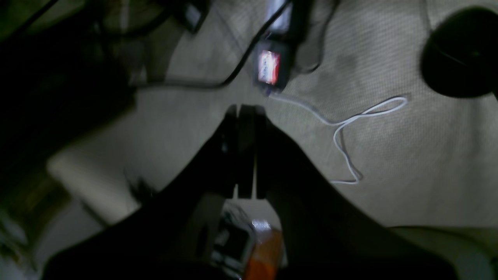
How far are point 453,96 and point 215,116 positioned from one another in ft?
2.426

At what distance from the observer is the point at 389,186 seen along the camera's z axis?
2.496 feet

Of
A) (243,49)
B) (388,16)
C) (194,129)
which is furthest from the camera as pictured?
(194,129)

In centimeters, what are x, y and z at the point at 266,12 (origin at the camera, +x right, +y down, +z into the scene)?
(4.6, -34.0, 56.6)

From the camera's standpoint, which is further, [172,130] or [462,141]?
[172,130]

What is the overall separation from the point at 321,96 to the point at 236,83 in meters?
0.287

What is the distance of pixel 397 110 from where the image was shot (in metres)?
0.593

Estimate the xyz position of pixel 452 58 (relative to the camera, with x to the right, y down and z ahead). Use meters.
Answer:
(0.450, -0.183, 0.466)

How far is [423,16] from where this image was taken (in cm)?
45.2

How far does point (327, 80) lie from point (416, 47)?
0.209m

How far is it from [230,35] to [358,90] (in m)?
0.410

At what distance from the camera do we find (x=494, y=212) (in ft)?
2.175

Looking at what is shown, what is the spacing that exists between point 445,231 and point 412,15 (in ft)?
2.568

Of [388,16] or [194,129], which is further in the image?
[194,129]

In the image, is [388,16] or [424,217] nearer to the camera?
[388,16]

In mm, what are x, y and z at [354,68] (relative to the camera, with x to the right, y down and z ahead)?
(282, -194, 572)

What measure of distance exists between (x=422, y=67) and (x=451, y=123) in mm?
187

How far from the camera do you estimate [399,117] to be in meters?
0.603

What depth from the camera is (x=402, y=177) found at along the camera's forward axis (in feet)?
2.349

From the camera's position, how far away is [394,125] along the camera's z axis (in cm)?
62.1

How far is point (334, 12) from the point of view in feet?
1.681

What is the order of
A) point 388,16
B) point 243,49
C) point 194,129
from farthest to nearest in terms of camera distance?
1. point 194,129
2. point 243,49
3. point 388,16

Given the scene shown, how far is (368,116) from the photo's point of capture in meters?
0.634
